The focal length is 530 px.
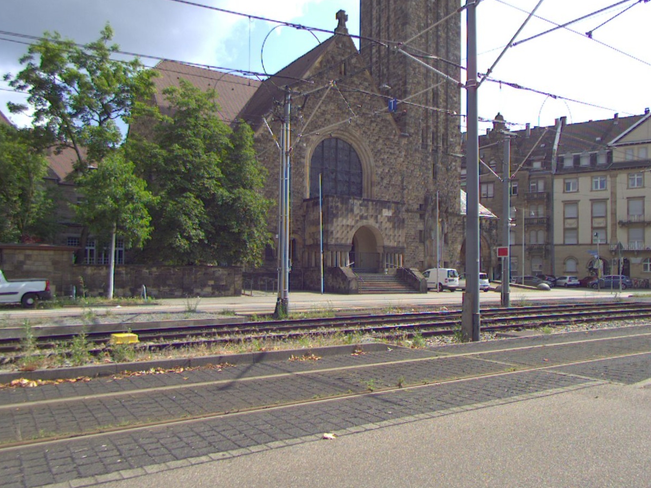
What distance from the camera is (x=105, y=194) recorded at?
22.6m

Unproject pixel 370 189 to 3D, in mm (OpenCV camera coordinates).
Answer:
(3866, -4426, 45457)

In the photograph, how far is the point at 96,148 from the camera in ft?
91.7

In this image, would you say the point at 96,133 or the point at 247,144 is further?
the point at 247,144

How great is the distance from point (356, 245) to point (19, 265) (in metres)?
25.3

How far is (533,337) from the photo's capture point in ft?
35.6

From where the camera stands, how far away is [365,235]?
4420cm

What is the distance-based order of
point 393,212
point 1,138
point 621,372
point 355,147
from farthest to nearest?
point 355,147 > point 393,212 > point 1,138 > point 621,372

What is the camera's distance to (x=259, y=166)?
1557 inches

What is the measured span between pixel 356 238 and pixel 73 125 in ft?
77.9

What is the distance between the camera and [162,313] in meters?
15.4

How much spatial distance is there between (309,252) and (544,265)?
160 ft

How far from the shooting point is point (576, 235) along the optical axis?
245ft

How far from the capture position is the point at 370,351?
8.53 meters

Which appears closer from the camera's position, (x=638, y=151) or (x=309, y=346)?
(x=309, y=346)

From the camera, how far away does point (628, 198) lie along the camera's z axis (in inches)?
2820

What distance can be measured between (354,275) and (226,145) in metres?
11.9

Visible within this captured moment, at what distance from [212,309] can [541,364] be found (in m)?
11.4

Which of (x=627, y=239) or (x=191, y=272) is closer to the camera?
(x=191, y=272)

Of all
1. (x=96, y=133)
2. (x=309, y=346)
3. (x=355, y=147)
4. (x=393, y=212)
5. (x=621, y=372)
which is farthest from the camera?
(x=355, y=147)

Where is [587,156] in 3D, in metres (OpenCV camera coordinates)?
(36.86, -11.83, 75.32)

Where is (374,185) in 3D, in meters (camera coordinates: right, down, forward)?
(4.20, -4.84, 45.61)

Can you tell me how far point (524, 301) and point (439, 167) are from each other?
90.0 ft
